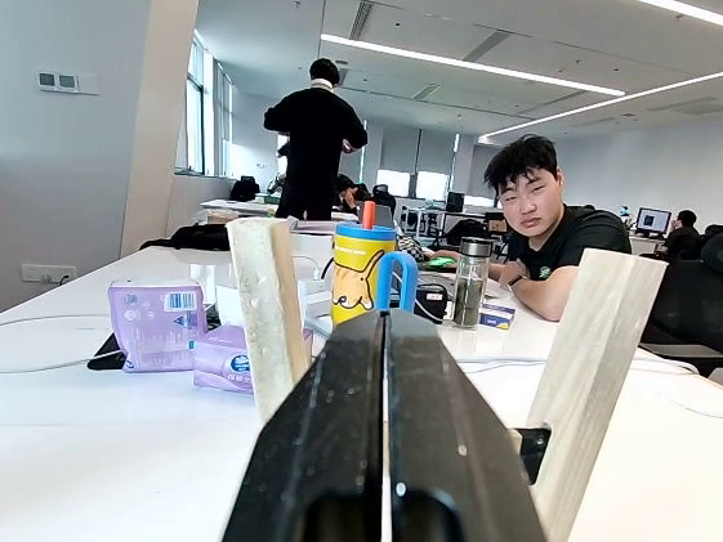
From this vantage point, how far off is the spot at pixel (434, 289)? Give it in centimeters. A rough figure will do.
In camera coordinates, the spot at pixel (434, 289) has a depth of 79 cm.
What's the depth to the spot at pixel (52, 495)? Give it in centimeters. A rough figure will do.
The z-distance from the camera to the spot at pixel (52, 495) is 27 cm.
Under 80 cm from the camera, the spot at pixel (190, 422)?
yes
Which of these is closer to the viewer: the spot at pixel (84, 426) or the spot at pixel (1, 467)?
Comparing how far the spot at pixel (84, 426) and the spot at pixel (1, 467) are from the camera, the nearer is the spot at pixel (1, 467).
